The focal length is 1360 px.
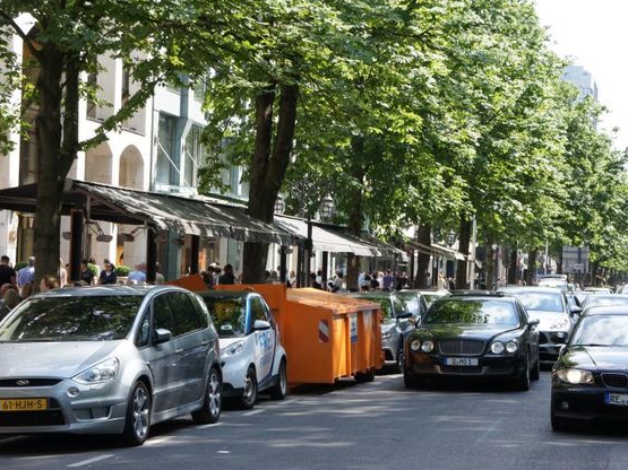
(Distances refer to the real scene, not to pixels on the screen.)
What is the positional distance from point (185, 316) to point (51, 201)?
5.93 m

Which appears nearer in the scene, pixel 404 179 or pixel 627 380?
pixel 627 380

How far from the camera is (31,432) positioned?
13.0 meters

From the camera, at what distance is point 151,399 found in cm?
1410

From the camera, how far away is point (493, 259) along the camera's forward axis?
2863 inches

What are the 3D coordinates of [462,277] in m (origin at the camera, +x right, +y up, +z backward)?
(6.45, -1.85, -59.31)

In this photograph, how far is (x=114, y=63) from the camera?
1703 inches

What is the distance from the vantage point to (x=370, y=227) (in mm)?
45862

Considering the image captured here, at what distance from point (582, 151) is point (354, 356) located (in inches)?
2203

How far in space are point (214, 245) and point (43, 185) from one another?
114ft

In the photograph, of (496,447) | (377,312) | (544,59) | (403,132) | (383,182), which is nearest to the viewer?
(496,447)

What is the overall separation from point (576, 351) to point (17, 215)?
24045 mm

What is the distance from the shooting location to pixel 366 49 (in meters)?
21.5

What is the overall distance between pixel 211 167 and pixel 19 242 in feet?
23.1

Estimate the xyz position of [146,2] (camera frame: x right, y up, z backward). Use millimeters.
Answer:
(-2333, 3239, -18949)

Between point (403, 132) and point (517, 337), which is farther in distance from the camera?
point (403, 132)

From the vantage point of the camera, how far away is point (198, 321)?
16.1 meters

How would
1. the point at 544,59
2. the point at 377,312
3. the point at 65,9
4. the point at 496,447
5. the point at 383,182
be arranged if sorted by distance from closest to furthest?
the point at 496,447, the point at 65,9, the point at 377,312, the point at 383,182, the point at 544,59

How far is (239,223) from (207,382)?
1158 cm

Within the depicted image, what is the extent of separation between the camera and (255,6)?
20.0 meters

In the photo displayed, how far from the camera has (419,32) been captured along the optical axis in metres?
25.7

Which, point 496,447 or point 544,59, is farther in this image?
point 544,59

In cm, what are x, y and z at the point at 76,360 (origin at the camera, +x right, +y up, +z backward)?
(-232, -123, -1328)
